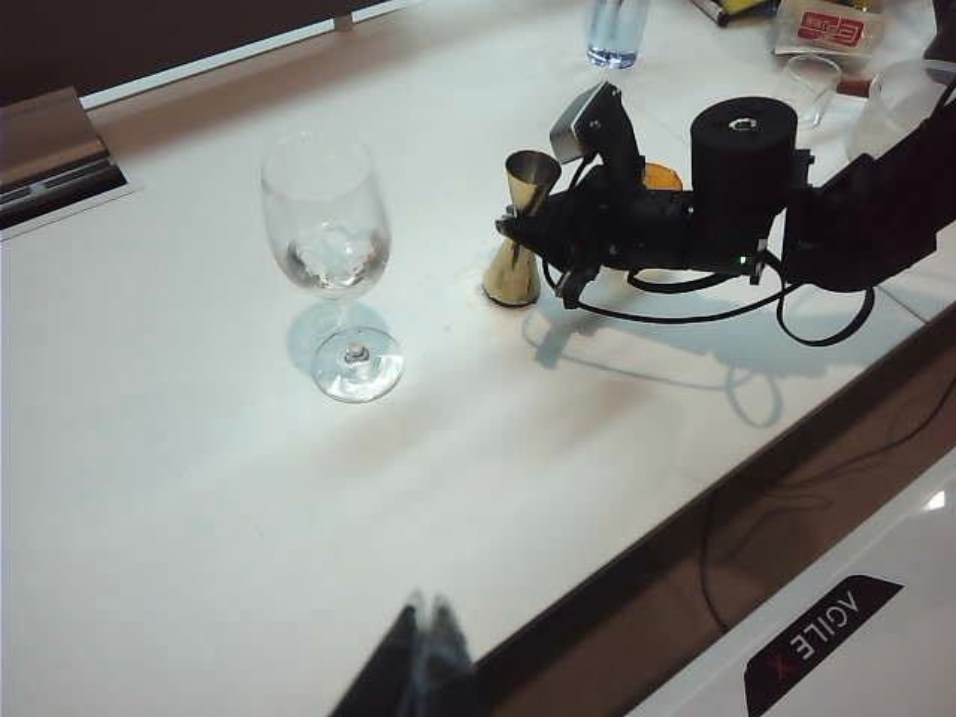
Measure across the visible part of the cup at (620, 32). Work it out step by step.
Physical span ~ 6.0 cm
Edges: (591, 28), (641, 36)
Apparent span = sqrt((641 - 591)**2 + (36 - 28)**2) = 51 px
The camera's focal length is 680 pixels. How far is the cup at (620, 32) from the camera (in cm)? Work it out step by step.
Distance = focal length * physical span / apparent span = 680 * 6.0 / 51 = 80.0 cm
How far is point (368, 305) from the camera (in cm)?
59.9
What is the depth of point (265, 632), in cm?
43.9
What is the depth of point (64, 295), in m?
0.592
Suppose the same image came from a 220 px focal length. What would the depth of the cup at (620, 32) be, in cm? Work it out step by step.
Distance = focal length * physical span / apparent span = 220 * 6.0 / 51 = 25.9 cm
